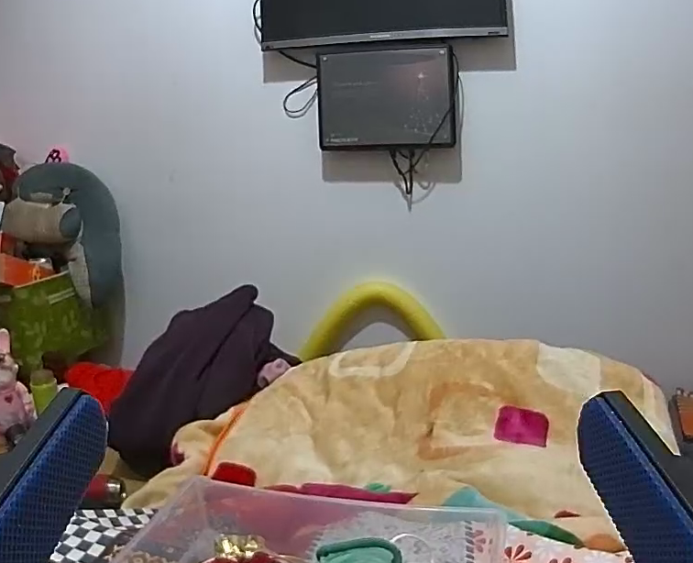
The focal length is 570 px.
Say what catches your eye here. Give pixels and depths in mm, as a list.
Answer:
- yellow blanket (445, 402): 887 mm

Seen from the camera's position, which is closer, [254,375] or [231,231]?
[254,375]

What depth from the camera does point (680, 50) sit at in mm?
1355

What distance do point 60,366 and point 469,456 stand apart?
3.472ft

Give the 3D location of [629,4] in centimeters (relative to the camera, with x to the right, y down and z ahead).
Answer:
(83.1, -79.0, 135.8)

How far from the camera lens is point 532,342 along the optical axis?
37.83 inches

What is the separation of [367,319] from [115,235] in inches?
34.66

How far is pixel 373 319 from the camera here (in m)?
1.749

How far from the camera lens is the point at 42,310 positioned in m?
1.589

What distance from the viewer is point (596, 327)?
1.610 m

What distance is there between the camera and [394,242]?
1688 mm

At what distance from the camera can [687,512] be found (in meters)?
0.076

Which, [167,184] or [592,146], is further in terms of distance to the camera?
[167,184]

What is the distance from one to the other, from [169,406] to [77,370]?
44.1 cm

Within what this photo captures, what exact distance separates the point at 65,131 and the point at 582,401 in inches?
74.02

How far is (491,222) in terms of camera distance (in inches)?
63.36

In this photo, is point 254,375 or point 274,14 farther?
point 274,14

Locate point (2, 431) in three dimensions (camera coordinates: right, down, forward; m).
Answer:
(-0.754, 0.344, 1.056)
